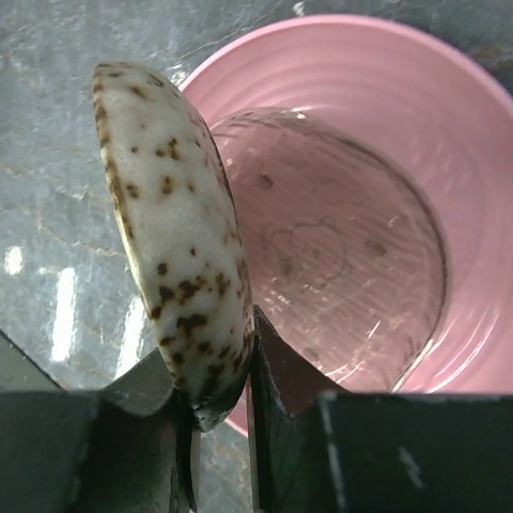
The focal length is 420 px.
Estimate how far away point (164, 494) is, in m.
0.06
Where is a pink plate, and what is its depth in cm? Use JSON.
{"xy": [491, 234], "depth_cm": 15.7}
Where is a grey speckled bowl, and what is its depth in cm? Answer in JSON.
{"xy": [174, 234], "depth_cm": 6.6}
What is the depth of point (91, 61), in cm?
26.9
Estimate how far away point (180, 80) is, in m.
0.23
